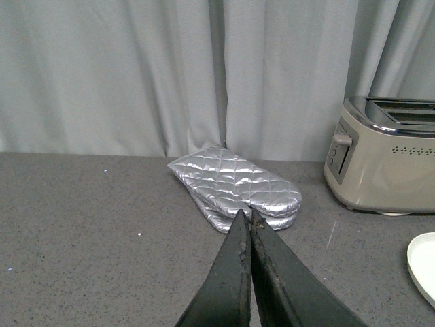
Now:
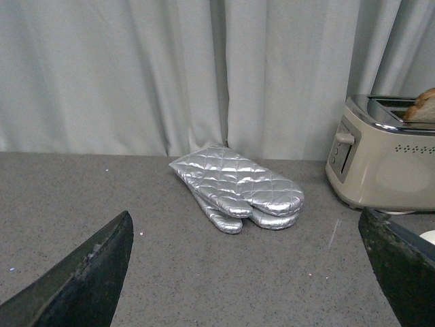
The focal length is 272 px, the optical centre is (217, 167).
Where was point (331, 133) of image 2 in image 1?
[329, 135]
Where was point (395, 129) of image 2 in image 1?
[393, 130]
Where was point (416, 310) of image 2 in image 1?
on the gripper
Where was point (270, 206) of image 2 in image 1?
[268, 207]
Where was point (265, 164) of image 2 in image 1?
[263, 165]
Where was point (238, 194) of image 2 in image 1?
[236, 195]
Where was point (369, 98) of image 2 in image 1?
[367, 100]
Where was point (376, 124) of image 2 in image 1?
[374, 126]
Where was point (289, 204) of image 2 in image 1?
[286, 204]
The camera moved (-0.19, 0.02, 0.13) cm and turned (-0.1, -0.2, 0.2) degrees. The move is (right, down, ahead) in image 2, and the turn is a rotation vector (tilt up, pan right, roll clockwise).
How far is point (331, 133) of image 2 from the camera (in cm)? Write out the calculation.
Same point in image 1: (329, 135)
Lens distortion: small
With the camera's turn undone = (329, 135) rotated by (0.1, 0.2, -0.2) degrees = (330, 134)
Disparity in x = 330 − 331 = -1 px, too small to triangulate
Depth ≈ 64.0 cm
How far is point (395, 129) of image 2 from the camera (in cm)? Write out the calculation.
Same point in image 1: (393, 130)
Lens distortion: small
With the camera's turn undone = (393, 130) rotated by (0.1, 0.2, -0.2) degrees = (394, 129)
Disparity in x = 394 − 395 = -1 px, too small to triangulate
Depth ≈ 42.8 cm
